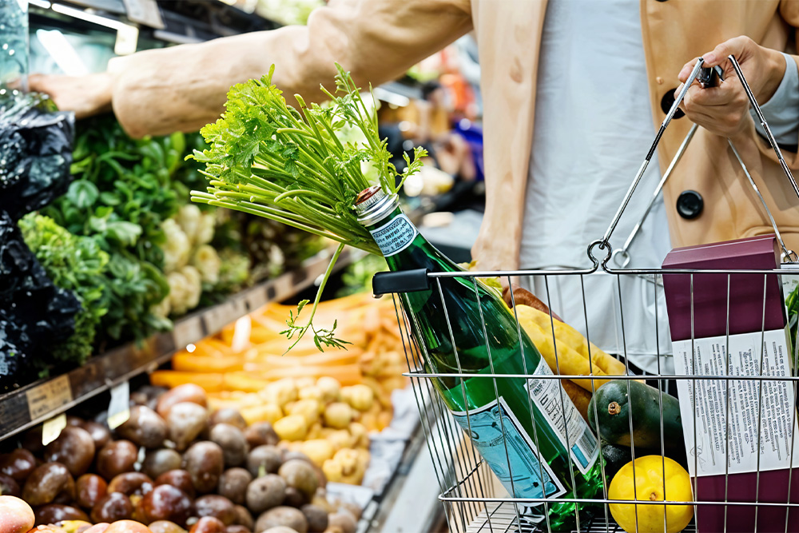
<question>What is the longest dimension of the price tag seen at <119, 405>?</question>
<answer>Approx. 0.2 feet.</answer>
<question>How far is the price tag seen at <119, 405> from me, looking through this camera?</question>
<answer>Approx. 4.4 feet.</answer>
<question>Need depth of the carrot seen at <187, 378> from the camera.</question>
<answer>Approx. 5.5 feet.</answer>
<question>Could you estimate how far the fresh green herb bunch seen at <300, 167> is from the camera?</question>
<answer>Approx. 2.8 feet.</answer>
